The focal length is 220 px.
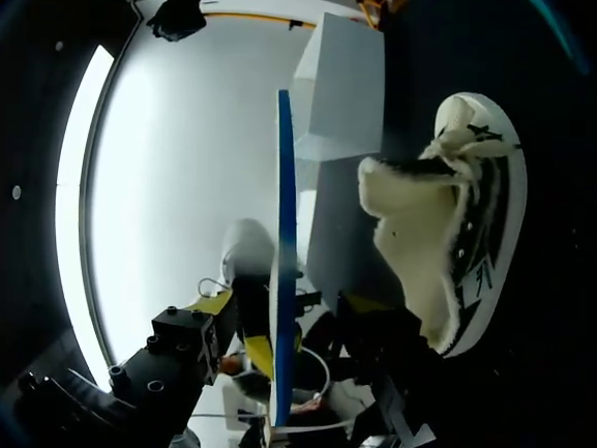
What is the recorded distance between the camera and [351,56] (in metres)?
0.314

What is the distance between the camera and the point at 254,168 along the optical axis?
60.41 inches

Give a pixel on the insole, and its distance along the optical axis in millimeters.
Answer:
(285, 230), 79 millimeters

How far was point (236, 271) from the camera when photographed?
251mm

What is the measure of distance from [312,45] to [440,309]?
0.599m

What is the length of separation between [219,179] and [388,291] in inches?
57.23

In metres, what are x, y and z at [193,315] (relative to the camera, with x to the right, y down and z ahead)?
(-0.041, 0.037, 0.075)

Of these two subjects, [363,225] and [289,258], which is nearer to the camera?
[289,258]

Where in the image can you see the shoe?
(444, 230)

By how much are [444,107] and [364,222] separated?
0.922 feet

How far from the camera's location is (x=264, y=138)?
1.510 m

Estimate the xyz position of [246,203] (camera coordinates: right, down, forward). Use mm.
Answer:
(-378, -151, 1568)

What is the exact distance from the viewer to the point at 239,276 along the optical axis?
0.237 m

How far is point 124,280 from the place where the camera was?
1.437m

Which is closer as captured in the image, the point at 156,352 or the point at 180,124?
the point at 156,352

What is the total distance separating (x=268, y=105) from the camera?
1.468 meters

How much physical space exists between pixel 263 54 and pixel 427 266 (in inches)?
74.82

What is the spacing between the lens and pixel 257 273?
24.5 cm

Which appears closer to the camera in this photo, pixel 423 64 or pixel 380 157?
pixel 423 64
